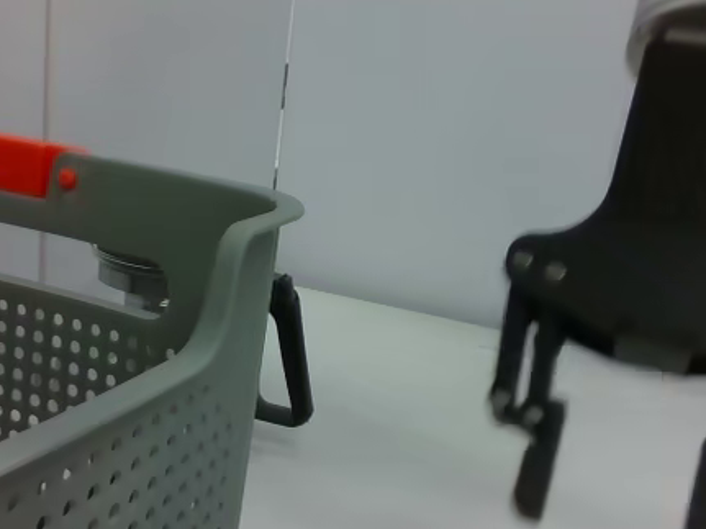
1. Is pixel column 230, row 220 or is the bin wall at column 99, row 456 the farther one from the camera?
pixel column 230, row 220
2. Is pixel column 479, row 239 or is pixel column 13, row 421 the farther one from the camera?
pixel column 479, row 239
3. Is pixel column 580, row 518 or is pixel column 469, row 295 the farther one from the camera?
pixel column 469, row 295
